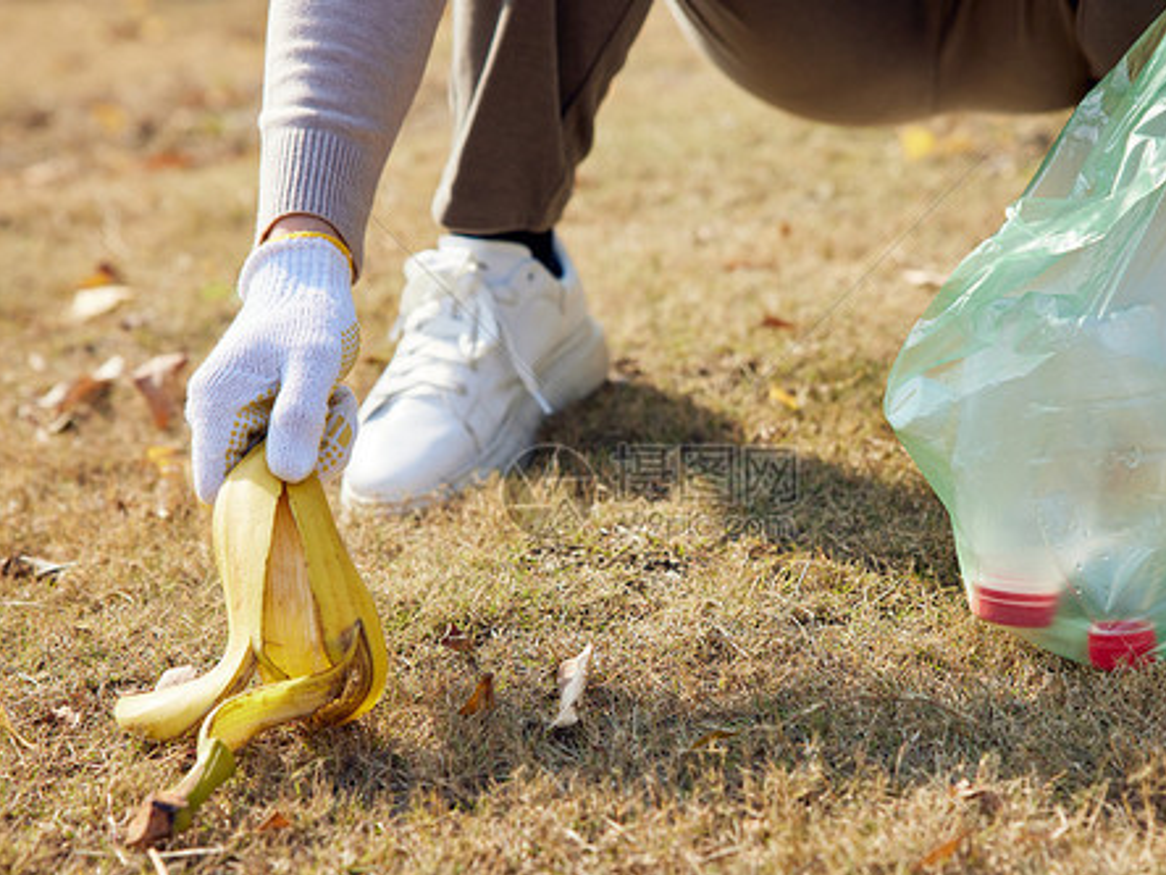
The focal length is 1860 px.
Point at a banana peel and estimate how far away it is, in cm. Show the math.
Position in the image: (263, 639)
Opposite edges: (164, 839), (321, 487)
Size in pixels = sqrt((321 - 164)^2 + (839 - 487)^2) = 385 px
Physical size: about 18.8 cm
Distance from the camera = focal length * physical size / size in pixels = 1860 * 18.8 / 385 = 90.8 cm
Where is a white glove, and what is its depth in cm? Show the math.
Position in the image: (279, 369)
Opposite edges: (216, 497), (321, 237)
Size in pixels = sqrt((321 - 216)^2 + (497 - 237)^2) = 280 px
Physical size: about 14.2 cm
Distance from the camera = focal length * physical size / size in pixels = 1860 * 14.2 / 280 = 94.3 cm
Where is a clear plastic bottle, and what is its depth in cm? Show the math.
Position in the image: (1004, 500)
Opposite edges: (993, 350), (1017, 629)
Size in pixels = sqrt((1017 - 993)^2 + (629 - 350)^2) = 280 px
Physical size: about 14.0 cm
Distance from the camera = focal length * physical size / size in pixels = 1860 * 14.0 / 280 = 93.0 cm
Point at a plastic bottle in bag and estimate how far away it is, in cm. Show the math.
Position in the image: (1112, 482)
Opposite edges: (1109, 316), (1114, 666)
Size in pixels = sqrt((1114 - 1109)^2 + (666 - 316)^2) = 350 px
Physical size: about 17.2 cm
Distance from the camera = focal length * physical size / size in pixels = 1860 * 17.2 / 350 = 91.4 cm
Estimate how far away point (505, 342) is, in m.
1.24
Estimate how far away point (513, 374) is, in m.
1.25
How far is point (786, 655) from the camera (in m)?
0.99
